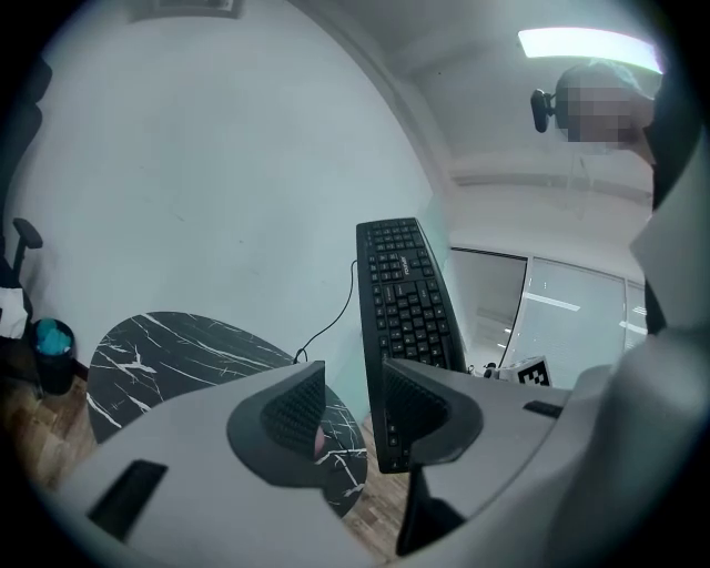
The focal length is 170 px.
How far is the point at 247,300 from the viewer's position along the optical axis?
70.9 centimetres

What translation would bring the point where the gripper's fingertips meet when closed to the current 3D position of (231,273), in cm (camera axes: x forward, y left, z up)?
(53.2, 54.6, 8.6)

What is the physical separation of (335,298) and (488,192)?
2.438 meters

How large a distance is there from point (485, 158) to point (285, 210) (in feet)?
7.871

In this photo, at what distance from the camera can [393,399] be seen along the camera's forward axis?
82mm

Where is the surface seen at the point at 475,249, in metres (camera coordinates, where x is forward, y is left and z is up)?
(1.708, -1.437, 0.376)

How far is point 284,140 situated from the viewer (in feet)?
2.058

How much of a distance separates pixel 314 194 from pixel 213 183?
47.5 centimetres

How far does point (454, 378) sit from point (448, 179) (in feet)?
8.796

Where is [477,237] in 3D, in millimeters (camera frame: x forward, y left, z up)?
(1707, -1483, 515)

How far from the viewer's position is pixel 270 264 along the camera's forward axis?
74.8cm

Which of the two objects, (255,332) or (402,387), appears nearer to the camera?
(402,387)

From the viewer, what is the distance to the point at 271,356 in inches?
26.10

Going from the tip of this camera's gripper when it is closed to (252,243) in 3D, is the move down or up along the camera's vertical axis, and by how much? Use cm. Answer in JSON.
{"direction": "up", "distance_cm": 22.1}

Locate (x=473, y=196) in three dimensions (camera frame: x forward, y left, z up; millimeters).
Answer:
(1876, -1644, 1158)

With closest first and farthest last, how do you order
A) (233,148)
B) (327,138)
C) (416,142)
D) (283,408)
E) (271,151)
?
(283,408)
(233,148)
(271,151)
(327,138)
(416,142)

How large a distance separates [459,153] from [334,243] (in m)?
2.156

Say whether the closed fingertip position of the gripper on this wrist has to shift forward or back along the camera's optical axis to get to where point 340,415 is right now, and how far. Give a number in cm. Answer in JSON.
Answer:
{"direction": "forward", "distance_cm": 40.7}

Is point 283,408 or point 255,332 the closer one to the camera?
point 283,408

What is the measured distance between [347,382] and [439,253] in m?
1.640

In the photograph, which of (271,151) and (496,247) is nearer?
(271,151)

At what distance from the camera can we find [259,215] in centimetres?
66.4

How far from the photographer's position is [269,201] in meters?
0.674

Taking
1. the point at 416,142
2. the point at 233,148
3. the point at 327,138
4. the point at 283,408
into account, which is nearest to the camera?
the point at 283,408

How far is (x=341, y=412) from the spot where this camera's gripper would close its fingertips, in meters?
0.626

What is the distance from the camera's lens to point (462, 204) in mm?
1952

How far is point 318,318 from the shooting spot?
98.1 centimetres
